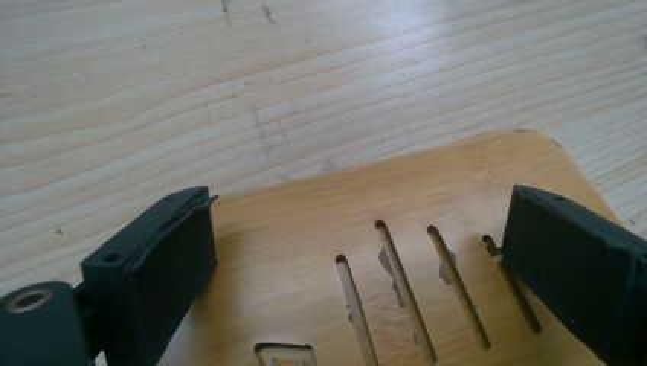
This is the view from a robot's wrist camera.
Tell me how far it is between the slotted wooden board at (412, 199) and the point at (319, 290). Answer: 4.3 centimetres.
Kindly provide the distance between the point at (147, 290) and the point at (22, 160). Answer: 11.3 centimetres.
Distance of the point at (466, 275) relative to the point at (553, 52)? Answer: 12.8 centimetres.
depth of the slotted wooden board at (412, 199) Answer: 11.1 centimetres.
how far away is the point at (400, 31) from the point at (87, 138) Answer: 15.0 centimetres.
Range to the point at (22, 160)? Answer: 12.9 centimetres.
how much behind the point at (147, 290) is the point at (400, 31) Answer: 10.4 centimetres.
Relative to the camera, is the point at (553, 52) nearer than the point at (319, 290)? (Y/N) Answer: N.
